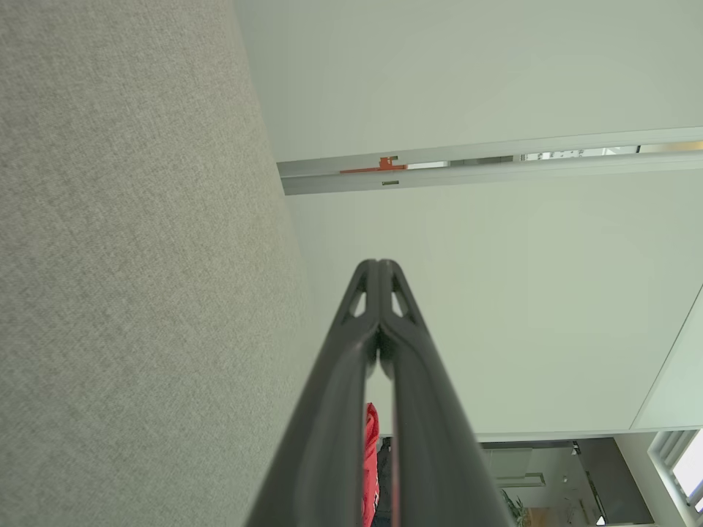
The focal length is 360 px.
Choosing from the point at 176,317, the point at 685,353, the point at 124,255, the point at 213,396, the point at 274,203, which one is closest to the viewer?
the point at 124,255

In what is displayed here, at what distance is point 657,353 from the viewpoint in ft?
2.949

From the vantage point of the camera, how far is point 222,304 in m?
0.272

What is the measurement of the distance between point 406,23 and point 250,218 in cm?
46.9

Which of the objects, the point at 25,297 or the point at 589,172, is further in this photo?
the point at 589,172

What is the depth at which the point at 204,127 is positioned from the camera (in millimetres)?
259

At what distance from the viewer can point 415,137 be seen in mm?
670

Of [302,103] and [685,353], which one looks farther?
[685,353]

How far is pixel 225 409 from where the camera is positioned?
0.270 meters

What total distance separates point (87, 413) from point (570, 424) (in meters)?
1.328

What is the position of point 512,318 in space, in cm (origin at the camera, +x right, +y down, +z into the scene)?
(41.3, 14.1, 89.2)

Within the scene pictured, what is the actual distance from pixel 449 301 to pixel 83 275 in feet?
2.671

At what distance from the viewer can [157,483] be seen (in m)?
0.205

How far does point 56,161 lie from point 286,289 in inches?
10.80

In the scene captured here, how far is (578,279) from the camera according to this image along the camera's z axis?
0.804m

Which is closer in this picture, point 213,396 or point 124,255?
point 124,255

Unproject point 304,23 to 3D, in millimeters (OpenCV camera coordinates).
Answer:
(-79, -408, 585)

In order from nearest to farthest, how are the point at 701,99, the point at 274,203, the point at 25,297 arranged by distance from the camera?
the point at 25,297
the point at 274,203
the point at 701,99

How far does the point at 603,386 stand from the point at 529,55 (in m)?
0.929

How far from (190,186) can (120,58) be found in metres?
0.080

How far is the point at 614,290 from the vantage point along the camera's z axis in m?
0.807

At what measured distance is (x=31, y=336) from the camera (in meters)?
0.142

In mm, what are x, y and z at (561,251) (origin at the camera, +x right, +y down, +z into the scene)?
(469, -27, 769)
